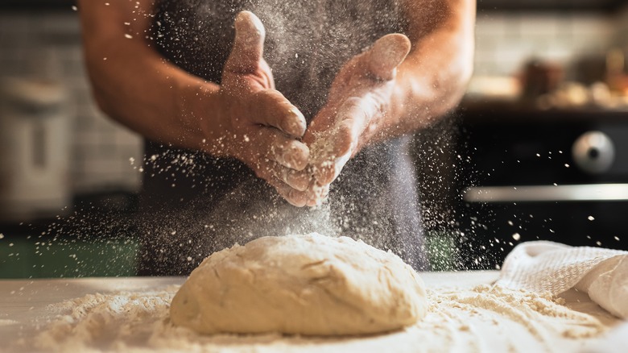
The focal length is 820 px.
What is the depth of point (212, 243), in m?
0.670
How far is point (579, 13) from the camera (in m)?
1.245
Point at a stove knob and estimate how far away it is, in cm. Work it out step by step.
Pixel: (593, 152)
Endpoints: (576, 139), (611, 164)
Apparent size = √((611 − 576)² + (164 − 139)²) = 43 px
Real size ≈ 5.3 cm
Depth = focal length × real size ÷ apparent size = 820 × 5.3 ÷ 43 = 101.1 cm
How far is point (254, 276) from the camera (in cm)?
50.0
